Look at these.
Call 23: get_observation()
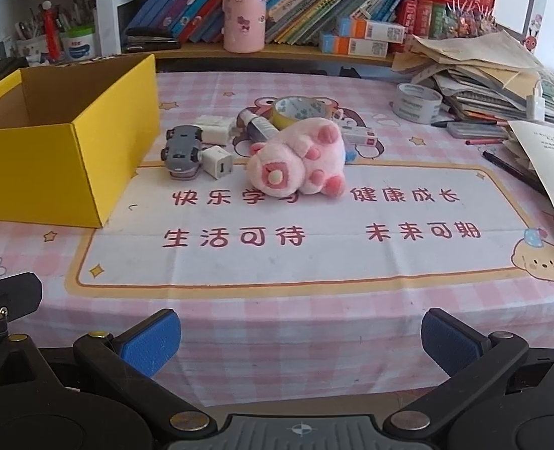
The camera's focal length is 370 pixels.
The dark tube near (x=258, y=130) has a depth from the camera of 18.1 in.
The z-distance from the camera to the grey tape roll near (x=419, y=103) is 22.0 in.
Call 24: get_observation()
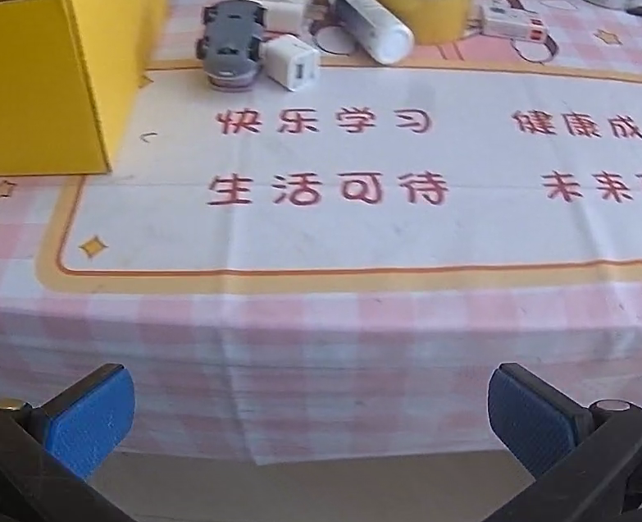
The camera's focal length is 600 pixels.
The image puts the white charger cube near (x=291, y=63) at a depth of 15.2 in.
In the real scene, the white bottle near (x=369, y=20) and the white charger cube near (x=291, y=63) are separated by 3.0 in, point to point.
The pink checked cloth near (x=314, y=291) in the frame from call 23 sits 12.2 in from the camera.
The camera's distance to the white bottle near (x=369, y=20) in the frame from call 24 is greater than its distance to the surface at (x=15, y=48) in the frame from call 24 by 5.6 in.
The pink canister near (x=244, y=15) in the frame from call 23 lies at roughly 25.8 in from the camera.
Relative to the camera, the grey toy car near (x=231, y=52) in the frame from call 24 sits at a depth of 14.8 in.
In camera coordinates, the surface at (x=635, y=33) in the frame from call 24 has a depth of 19.6 in.
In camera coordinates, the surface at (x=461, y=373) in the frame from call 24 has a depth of 12.2 in.
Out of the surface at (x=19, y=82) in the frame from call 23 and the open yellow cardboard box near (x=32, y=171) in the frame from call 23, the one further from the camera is the surface at (x=19, y=82) in the frame from call 23.
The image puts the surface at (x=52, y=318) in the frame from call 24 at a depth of 11.2 in.
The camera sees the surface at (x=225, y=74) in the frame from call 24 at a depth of 14.9 in.
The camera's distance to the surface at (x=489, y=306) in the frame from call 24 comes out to 11.6 in.
